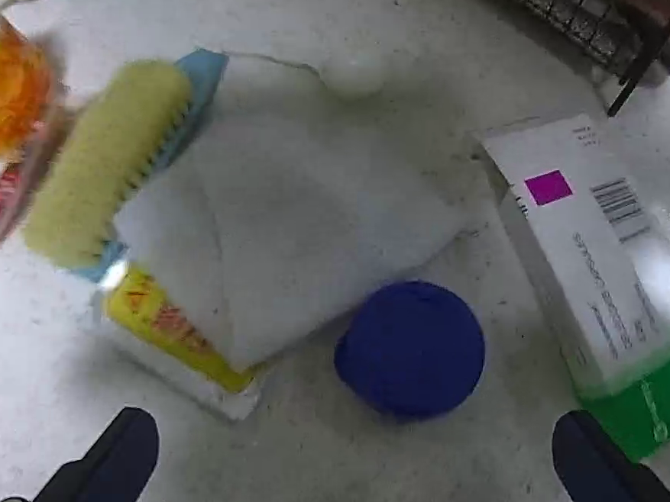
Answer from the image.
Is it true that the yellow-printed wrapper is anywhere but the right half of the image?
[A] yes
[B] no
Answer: A
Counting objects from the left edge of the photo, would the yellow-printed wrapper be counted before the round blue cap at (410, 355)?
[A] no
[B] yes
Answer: B
